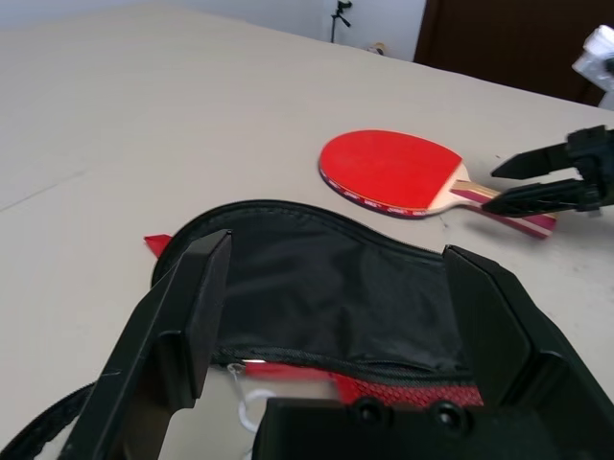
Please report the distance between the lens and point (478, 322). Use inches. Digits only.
4.0

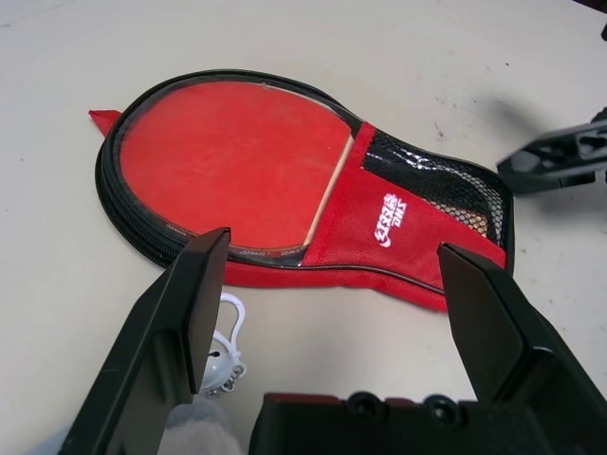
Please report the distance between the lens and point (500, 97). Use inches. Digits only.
13.8

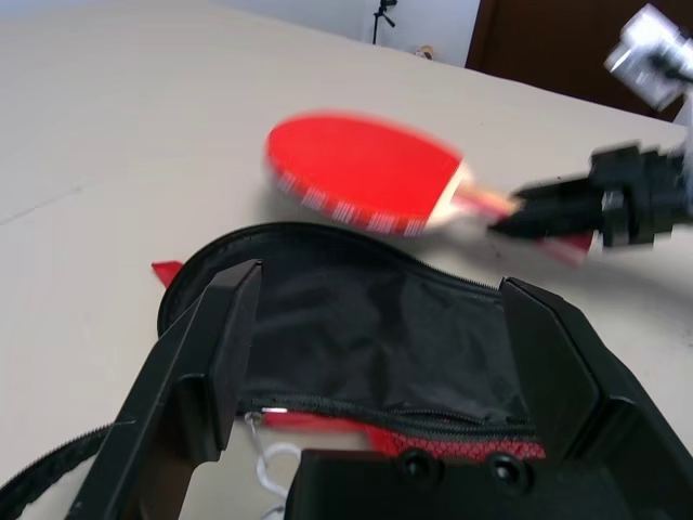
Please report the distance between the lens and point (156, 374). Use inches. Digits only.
3.0

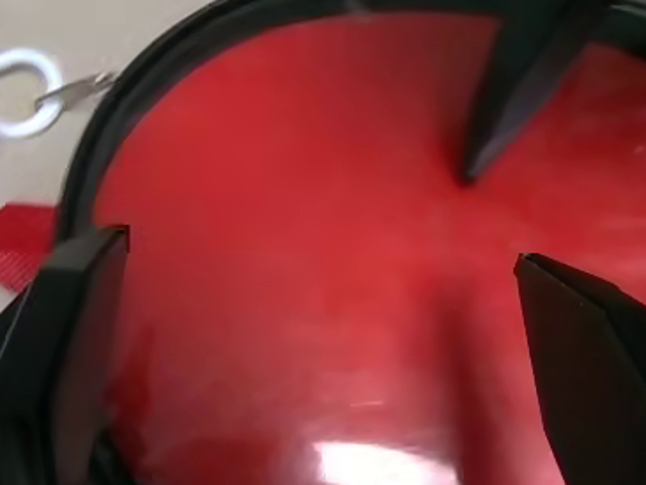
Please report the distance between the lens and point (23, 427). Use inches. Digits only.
3.0

